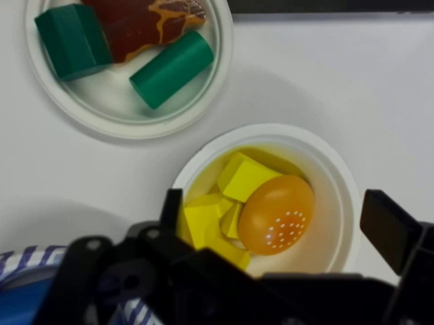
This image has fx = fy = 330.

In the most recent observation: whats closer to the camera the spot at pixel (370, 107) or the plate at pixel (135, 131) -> the plate at pixel (135, 131)
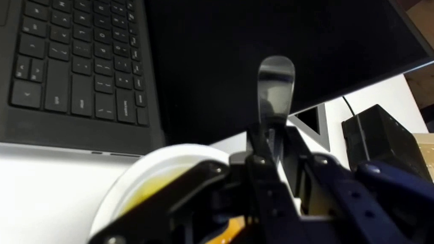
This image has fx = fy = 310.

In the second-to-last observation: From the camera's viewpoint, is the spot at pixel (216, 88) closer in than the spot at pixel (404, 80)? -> yep
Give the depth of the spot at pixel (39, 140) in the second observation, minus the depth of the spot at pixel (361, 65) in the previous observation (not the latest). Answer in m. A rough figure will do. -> -0.10 metres
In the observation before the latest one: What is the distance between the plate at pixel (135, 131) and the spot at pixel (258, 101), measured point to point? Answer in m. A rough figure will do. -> roughly 0.11 metres
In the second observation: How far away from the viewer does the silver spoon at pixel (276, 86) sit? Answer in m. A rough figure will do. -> roughly 0.16 metres
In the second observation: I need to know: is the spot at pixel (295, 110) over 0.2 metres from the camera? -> yep
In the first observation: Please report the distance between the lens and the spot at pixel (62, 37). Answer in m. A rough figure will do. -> roughly 0.22 metres
